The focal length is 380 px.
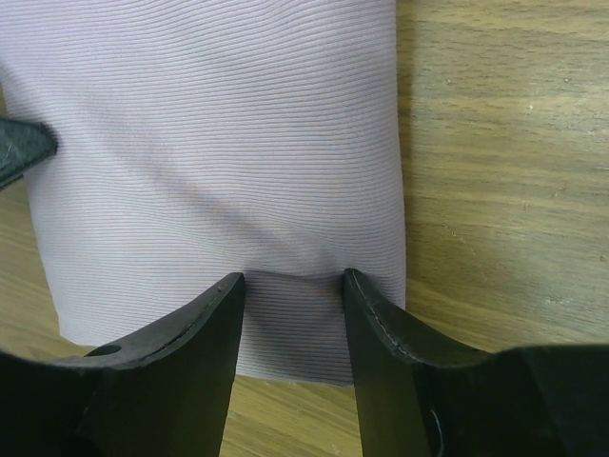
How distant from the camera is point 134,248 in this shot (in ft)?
0.558

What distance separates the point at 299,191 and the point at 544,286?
90 millimetres

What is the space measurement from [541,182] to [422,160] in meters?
0.038

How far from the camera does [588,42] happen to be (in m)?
0.106

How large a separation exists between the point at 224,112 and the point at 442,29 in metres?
0.079

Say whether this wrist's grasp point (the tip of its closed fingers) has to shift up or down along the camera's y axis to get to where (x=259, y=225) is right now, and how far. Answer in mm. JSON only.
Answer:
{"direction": "up", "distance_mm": 22}

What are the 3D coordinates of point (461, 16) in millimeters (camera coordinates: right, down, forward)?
(48, -67, 116)

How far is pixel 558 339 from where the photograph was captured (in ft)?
0.421

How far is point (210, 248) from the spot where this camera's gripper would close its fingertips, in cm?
3.8

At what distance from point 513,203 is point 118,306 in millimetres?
178

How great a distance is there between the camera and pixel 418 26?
121mm

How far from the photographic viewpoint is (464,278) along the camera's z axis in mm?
135

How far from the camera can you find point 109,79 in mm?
149

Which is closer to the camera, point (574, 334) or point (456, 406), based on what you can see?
point (456, 406)

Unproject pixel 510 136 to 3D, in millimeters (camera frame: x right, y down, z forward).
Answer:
(65, -30, 119)

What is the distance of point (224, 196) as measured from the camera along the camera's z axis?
5.84 inches

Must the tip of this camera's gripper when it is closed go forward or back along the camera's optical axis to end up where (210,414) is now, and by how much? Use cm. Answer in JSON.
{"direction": "back", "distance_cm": 5.2}

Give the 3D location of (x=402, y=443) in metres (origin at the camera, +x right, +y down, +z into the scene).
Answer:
(0.017, 0.038, 0.067)

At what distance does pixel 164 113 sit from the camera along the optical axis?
0.482ft

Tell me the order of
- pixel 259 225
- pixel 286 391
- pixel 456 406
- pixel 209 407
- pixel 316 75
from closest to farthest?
pixel 456 406, pixel 209 407, pixel 316 75, pixel 259 225, pixel 286 391

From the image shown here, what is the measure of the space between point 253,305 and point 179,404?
0.079m

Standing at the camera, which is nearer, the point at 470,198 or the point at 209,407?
the point at 209,407

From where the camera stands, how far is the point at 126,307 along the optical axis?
0.596 ft

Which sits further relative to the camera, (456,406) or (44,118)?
(44,118)

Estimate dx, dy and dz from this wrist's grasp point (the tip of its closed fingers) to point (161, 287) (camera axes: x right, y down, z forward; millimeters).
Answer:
(-61, 6, 23)

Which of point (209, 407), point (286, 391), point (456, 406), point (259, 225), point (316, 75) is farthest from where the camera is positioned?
point (286, 391)

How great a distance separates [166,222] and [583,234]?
155 mm
